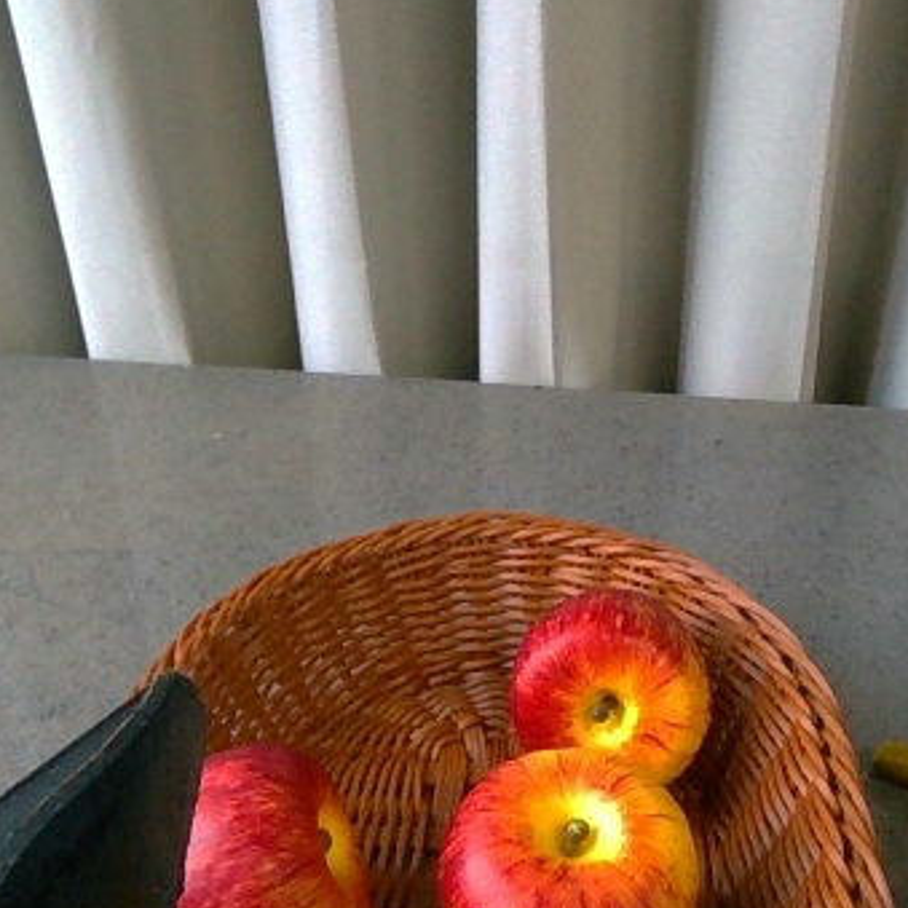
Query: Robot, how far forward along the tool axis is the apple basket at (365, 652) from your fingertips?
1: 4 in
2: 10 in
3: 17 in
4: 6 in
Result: 2
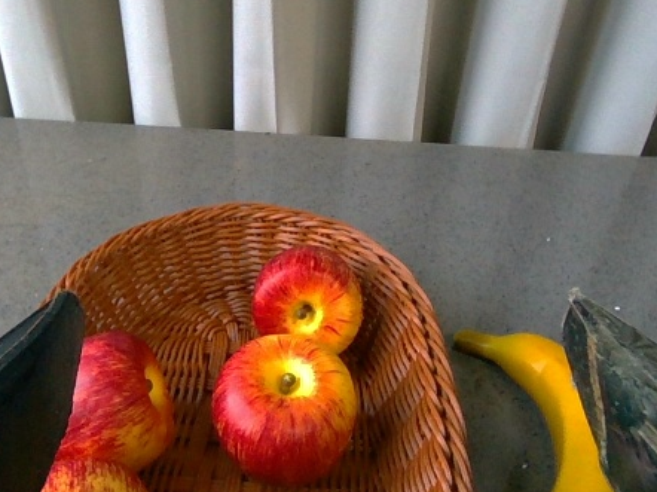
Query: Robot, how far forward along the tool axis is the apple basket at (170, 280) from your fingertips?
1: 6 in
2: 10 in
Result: 2
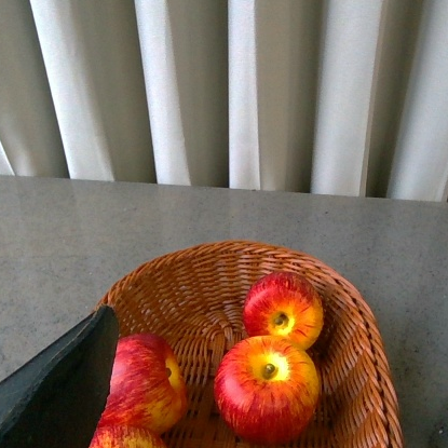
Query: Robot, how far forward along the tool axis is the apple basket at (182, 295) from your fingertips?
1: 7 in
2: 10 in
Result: 2
